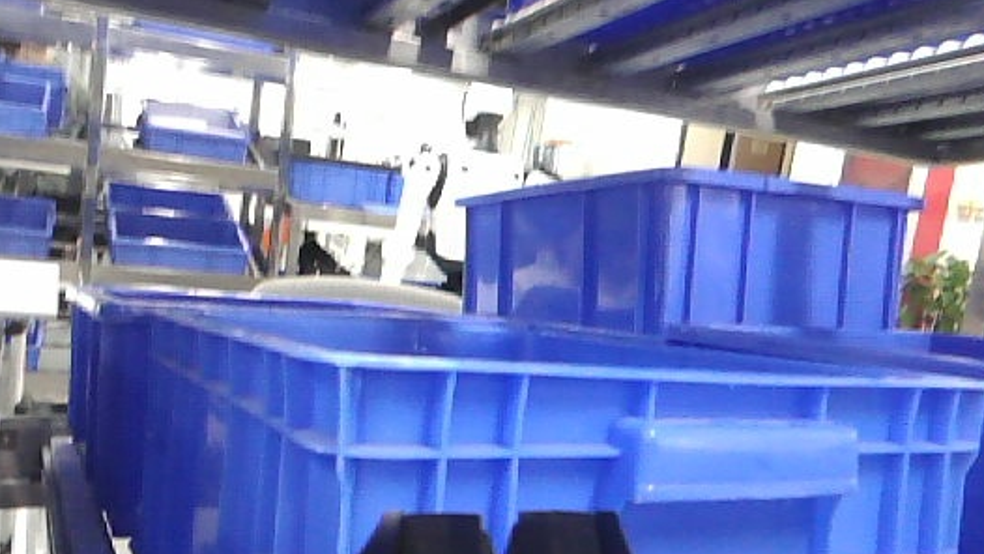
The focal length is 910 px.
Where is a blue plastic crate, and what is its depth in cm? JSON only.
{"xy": [642, 251], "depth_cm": 90.9}
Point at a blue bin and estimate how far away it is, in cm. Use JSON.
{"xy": [784, 495], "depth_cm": 35.2}
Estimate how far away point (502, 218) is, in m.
1.152
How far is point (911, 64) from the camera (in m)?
1.008
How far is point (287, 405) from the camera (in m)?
0.324
